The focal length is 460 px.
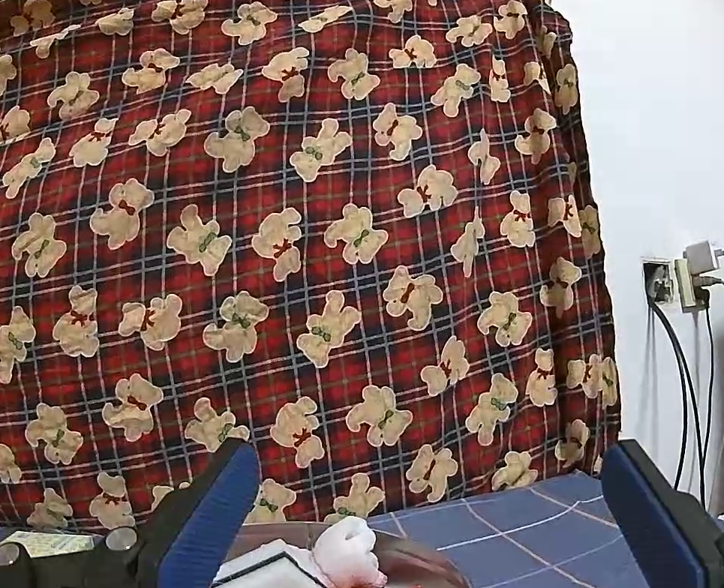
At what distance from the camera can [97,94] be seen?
48.3 centimetres

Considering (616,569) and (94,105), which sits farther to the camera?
(94,105)

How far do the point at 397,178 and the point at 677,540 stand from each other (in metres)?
0.533

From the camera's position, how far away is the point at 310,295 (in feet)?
1.715

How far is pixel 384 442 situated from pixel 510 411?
0.164 m

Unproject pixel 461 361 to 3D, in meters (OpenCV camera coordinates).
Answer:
(0.119, 0.082, 0.546)

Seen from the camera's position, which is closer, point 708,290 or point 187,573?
point 187,573

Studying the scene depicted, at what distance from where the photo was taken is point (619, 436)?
0.556 meters

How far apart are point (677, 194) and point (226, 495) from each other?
87.5 cm

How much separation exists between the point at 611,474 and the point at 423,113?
56.4 centimetres

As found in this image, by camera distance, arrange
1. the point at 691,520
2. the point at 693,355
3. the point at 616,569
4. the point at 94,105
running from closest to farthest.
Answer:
the point at 691,520 → the point at 616,569 → the point at 94,105 → the point at 693,355

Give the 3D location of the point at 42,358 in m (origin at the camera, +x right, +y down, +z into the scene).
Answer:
(-0.361, 0.065, 0.421)

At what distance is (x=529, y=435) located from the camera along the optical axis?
55.5 centimetres

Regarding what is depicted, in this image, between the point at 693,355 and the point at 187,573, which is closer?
the point at 187,573

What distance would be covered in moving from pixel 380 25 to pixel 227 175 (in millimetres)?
298

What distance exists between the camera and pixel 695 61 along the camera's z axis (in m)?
0.756

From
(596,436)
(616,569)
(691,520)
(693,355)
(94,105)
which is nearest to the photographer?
(691,520)

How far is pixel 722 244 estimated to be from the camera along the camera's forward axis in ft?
2.269

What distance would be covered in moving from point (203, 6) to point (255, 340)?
0.452m

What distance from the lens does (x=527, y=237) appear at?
0.592 meters

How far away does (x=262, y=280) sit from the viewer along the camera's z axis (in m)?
0.500

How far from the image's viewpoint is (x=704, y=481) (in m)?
0.606

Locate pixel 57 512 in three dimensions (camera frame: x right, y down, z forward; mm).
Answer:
(-373, 246, 413)
